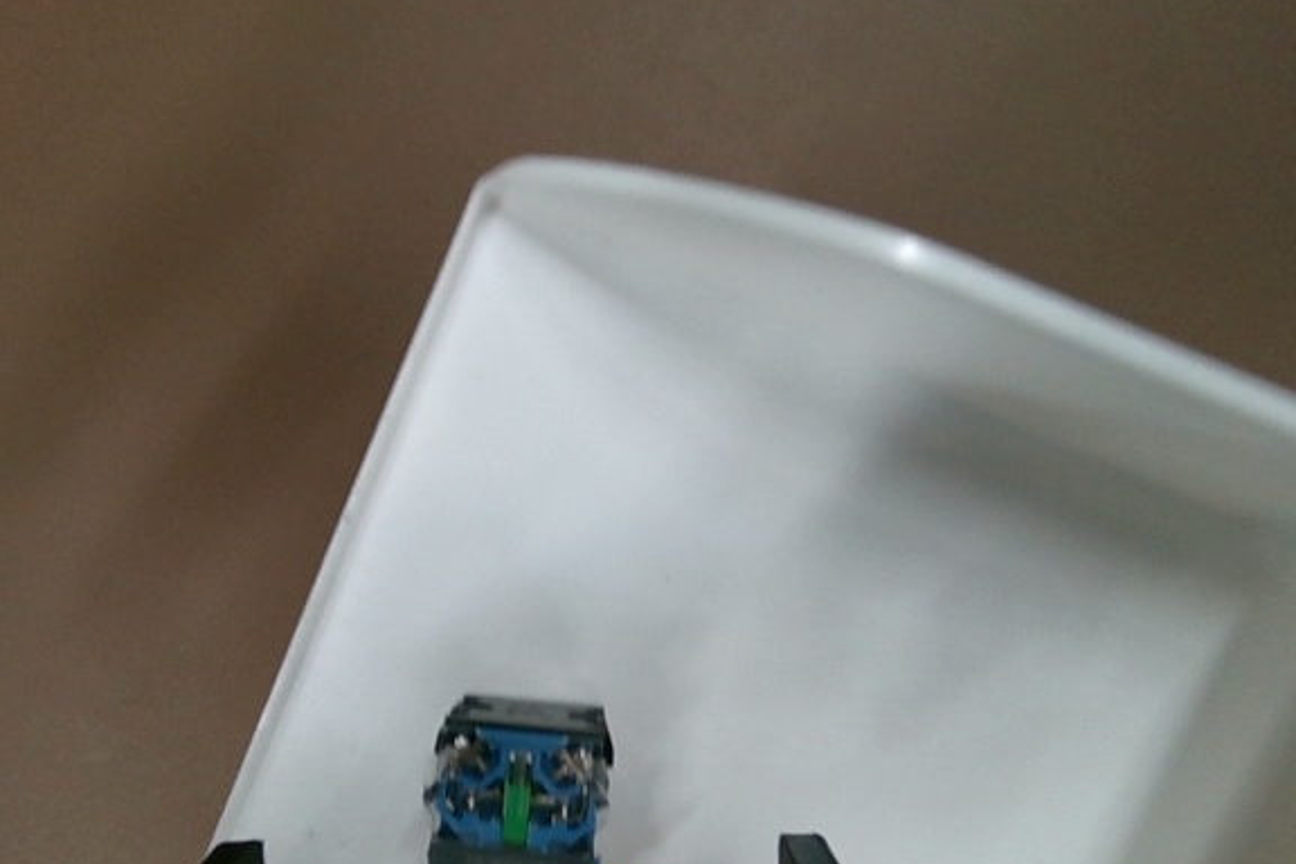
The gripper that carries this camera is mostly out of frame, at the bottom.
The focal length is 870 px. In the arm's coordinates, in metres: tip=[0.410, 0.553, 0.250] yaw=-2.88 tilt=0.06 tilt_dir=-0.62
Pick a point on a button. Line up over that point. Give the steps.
Button: pixel (514, 815)
Spot straight below the gripper: (533, 807)
Error right in the image: about -0.004 m
Error up in the image: about -0.001 m
Image right, in the arm's axes = (cos(yaw), sin(yaw)) = (cos(-2.88), sin(-2.88)) = (-0.966, -0.259)
Image up, in the arm's axes = (-sin(yaw), cos(yaw)) = (0.259, -0.966)
Move = error right * image right + error up * image up = -0.004 * (-0.966, -0.259) + (-0.001) * (0.259, -0.966) = (0.004, 0.002) m
Goal = tip + move = (0.410, 0.553) + (0.004, 0.002) = (0.414, 0.555) m
Distance to move = sqrt(0.004^2 + 0.002^2) = 0.004 m
Lined up already (within 0.02 m)? 0.004 < 0.02, so yes
